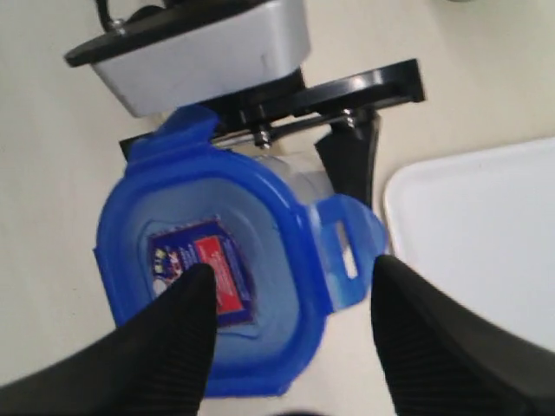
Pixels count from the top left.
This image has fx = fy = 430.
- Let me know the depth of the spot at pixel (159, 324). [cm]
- The distance from the camera to the spot at pixel (159, 324) is 8.1 cm.
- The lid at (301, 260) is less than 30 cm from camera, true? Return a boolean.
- true
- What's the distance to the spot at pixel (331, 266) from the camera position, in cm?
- The spot at pixel (331, 266) lies at roughly 13.6 cm from the camera.
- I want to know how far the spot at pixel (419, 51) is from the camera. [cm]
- From the lens, the spot at pixel (419, 51) is about 35.2 cm away.
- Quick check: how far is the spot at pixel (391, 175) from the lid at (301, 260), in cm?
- Straight-line distance, the spot at pixel (391, 175) to the lid at (301, 260): 22.5 cm.
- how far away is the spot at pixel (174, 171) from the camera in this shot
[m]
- The camera sees the spot at pixel (174, 171) at a depth of 0.146 m.
